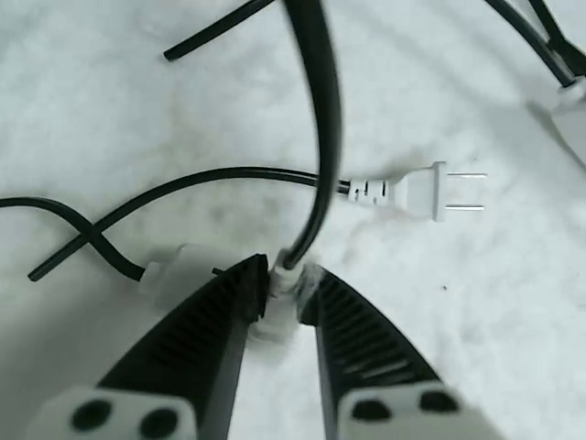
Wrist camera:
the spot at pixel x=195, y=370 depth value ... 8.6cm
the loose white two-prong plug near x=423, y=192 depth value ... 15.3cm
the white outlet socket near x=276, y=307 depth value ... 13.1cm
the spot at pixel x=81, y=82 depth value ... 14.7cm
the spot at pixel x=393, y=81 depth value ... 15.9cm
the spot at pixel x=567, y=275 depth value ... 15.6cm
